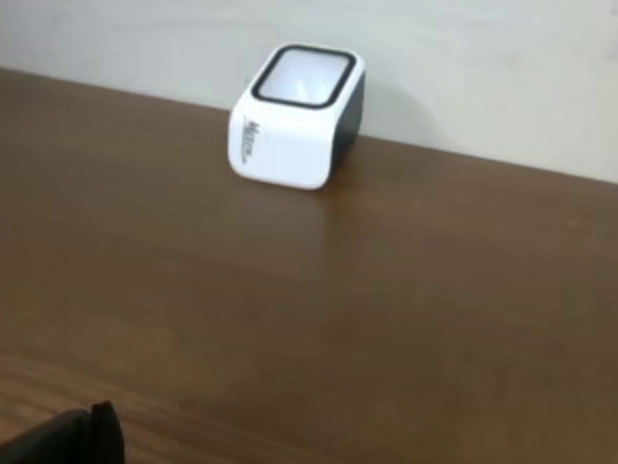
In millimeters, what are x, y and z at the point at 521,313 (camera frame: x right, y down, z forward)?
(138, 53, 407)

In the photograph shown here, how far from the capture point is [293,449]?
1.044 feet

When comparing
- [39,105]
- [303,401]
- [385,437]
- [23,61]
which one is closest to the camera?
[385,437]

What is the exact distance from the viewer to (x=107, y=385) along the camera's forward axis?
35.9 cm

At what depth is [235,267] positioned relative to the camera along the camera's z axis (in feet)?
1.488

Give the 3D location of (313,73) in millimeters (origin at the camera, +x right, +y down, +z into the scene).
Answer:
(6, -139, 572)

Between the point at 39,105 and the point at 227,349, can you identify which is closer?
the point at 227,349

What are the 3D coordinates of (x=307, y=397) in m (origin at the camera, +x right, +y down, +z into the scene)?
(0.001, 0.086, 0.347)

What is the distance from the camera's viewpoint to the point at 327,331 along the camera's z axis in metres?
0.395

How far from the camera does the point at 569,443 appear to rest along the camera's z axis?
1.026 feet

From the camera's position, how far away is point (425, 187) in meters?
0.564

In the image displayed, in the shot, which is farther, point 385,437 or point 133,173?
point 133,173

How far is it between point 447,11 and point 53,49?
448 millimetres

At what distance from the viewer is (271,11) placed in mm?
644

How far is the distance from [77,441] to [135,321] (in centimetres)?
31.9

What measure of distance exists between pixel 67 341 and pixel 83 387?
0.041 meters

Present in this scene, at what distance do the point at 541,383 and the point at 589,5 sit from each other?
1.132 ft

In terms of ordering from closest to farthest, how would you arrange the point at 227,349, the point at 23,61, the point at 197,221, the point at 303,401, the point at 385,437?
the point at 385,437 → the point at 303,401 → the point at 227,349 → the point at 197,221 → the point at 23,61

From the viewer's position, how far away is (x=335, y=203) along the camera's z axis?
53.6cm

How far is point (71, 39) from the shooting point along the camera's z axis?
0.755 metres

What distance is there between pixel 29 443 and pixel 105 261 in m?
0.387

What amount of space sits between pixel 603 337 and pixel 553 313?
0.118 ft
